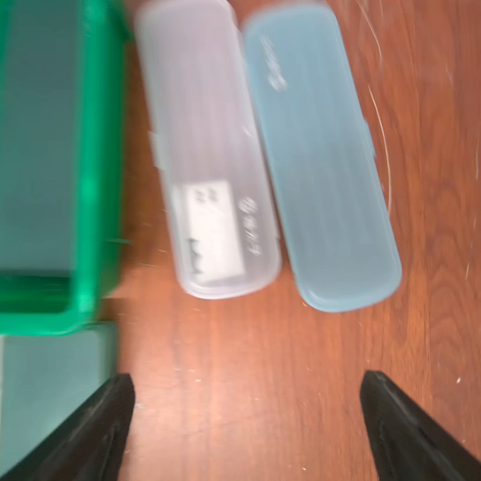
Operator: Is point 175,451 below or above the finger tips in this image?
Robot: below
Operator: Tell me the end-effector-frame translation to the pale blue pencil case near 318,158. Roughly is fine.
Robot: right: 2 inches; up: 2 inches; forward: 6 inches
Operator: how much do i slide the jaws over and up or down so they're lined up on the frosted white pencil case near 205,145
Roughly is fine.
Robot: left: 1 inch, up: 2 inches
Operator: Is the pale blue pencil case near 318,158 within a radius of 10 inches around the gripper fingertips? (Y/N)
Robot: Y
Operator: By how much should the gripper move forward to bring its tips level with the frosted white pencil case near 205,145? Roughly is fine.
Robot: 6 inches
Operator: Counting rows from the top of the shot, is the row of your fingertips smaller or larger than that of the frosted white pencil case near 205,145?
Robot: larger
